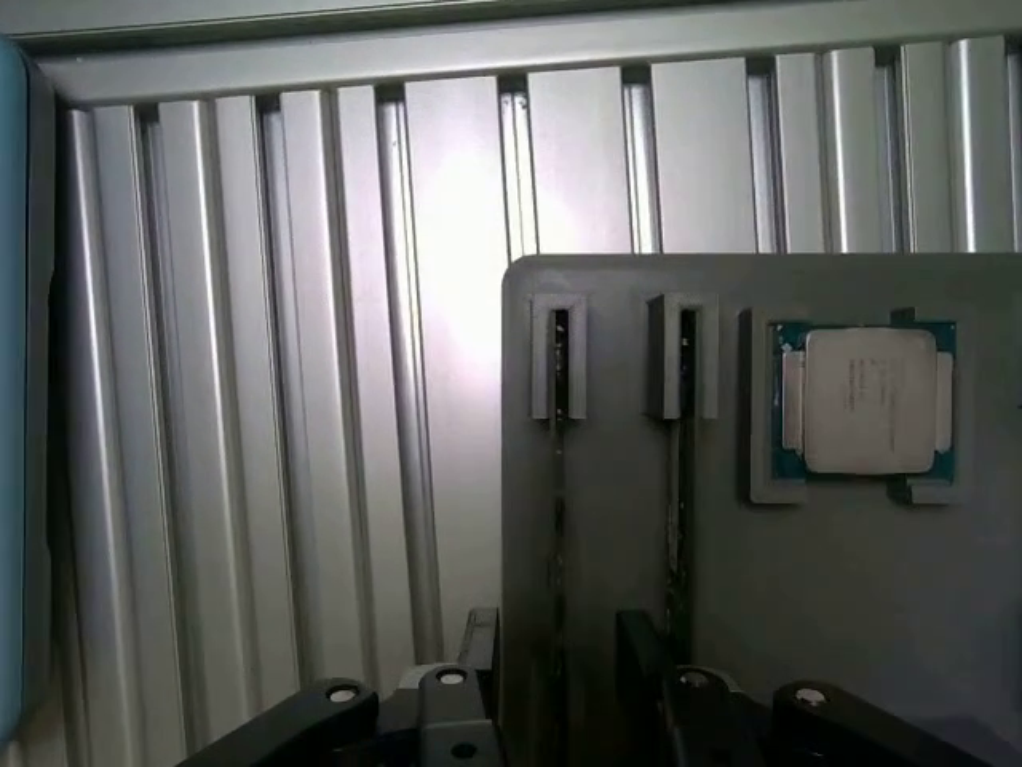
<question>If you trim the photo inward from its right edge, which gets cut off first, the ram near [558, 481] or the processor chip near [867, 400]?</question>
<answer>the processor chip</answer>
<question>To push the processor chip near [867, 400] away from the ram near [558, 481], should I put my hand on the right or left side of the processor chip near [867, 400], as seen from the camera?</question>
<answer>left</answer>
